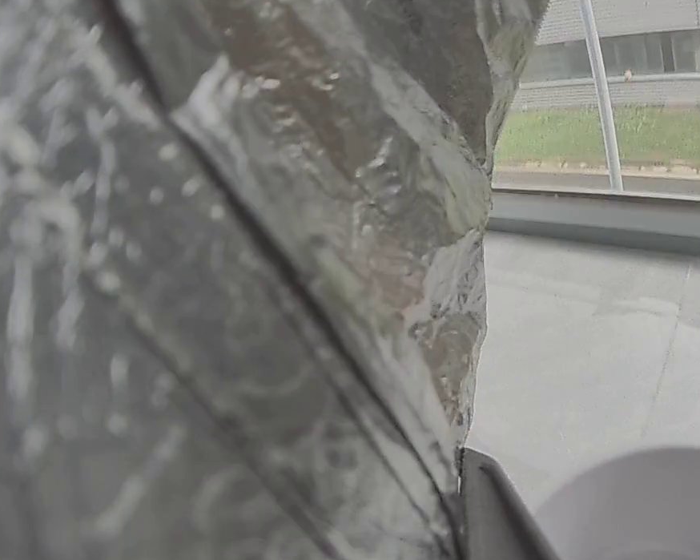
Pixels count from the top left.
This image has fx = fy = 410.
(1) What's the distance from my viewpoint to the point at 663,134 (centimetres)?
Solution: 49.7cm
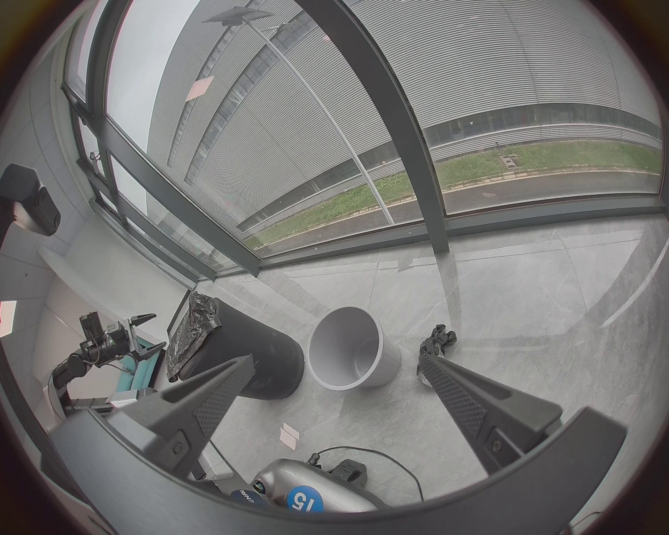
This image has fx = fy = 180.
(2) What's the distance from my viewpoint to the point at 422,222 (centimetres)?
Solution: 75.7cm
